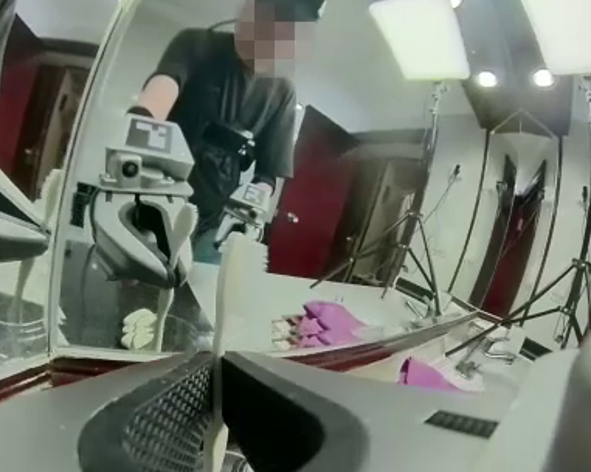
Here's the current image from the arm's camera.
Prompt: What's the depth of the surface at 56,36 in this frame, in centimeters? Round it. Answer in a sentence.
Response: Seen from the camera, the surface at 56,36 lies at a depth of 81 cm.

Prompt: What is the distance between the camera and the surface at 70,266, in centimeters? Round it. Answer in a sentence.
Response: Measured from the camera, the surface at 70,266 is 36 cm away.

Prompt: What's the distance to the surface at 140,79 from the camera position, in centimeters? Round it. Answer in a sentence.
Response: The distance from the camera to the surface at 140,79 is 104 cm.

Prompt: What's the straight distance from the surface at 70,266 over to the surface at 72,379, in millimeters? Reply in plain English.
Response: Straight-line distance, the surface at 70,266 to the surface at 72,379: 458 mm.

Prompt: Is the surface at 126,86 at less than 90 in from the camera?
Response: yes

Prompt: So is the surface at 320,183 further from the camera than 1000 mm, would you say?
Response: yes

